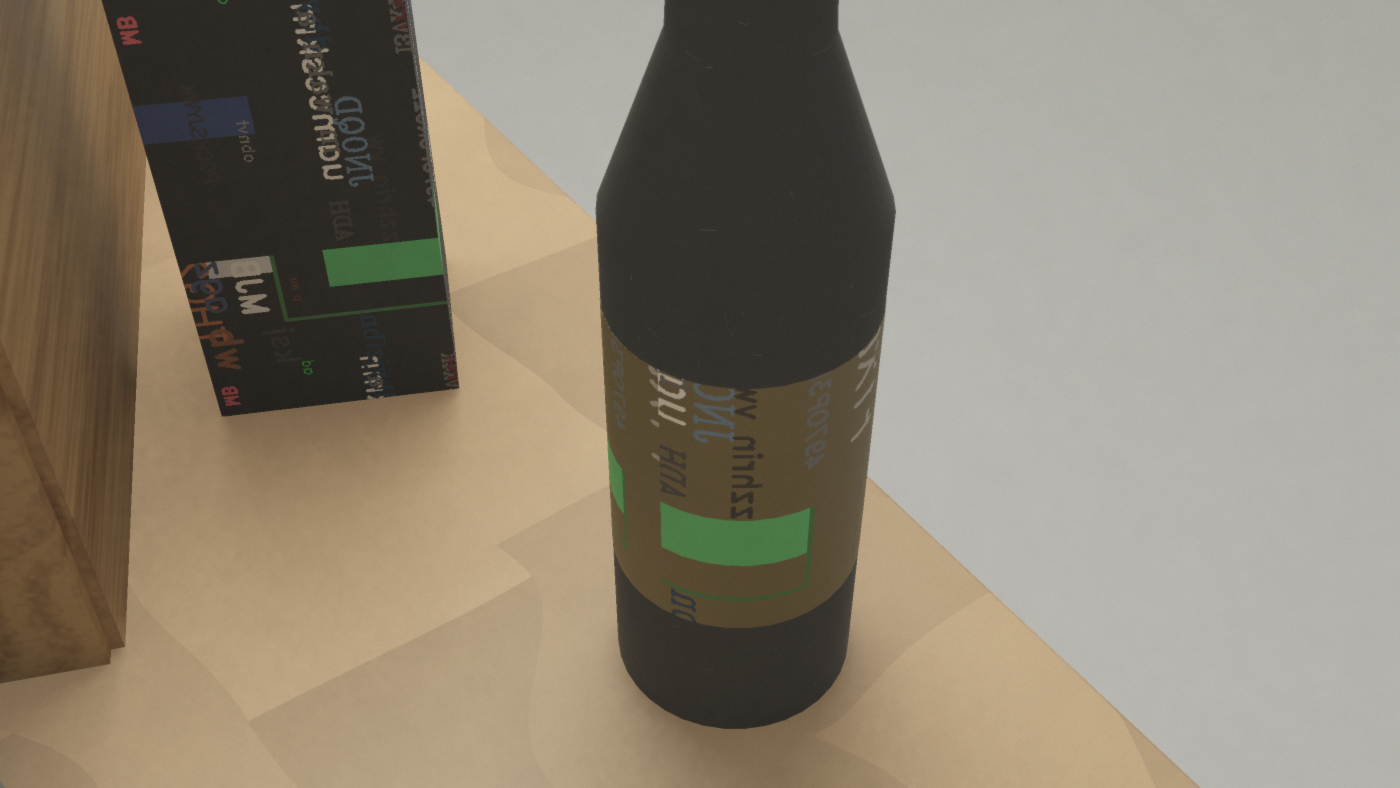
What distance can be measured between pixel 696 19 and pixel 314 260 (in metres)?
0.20

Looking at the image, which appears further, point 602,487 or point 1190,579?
point 1190,579

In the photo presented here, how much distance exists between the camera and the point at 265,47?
1.260 ft

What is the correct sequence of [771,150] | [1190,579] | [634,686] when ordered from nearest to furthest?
[771,150] → [634,686] → [1190,579]

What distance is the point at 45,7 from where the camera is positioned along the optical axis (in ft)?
1.41

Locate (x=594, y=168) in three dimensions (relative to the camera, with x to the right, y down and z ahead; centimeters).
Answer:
(-11.6, -24.8, 170.8)

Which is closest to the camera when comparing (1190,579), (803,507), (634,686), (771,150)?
(771,150)

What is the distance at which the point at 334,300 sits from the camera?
441 millimetres

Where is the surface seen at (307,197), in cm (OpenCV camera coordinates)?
(-10.5, -5.3, 41.6)

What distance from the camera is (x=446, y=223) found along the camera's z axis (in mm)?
533

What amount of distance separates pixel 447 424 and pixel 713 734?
0.440 feet

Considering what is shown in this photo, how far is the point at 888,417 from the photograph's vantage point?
142.4 centimetres

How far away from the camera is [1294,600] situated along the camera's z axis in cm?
126.9

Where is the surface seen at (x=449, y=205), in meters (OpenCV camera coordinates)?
(-0.087, -0.066, 0.541)

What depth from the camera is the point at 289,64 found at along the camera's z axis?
1.274ft

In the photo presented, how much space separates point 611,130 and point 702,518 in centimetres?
147.0

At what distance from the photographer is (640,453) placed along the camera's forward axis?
33.0 centimetres

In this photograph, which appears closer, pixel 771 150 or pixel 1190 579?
pixel 771 150

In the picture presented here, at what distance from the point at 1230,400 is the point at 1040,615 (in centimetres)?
33.3

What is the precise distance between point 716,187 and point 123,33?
0.581ft

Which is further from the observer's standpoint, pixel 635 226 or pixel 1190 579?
pixel 1190 579

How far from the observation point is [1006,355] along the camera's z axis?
148.6 centimetres

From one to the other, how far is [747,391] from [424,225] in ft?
0.52
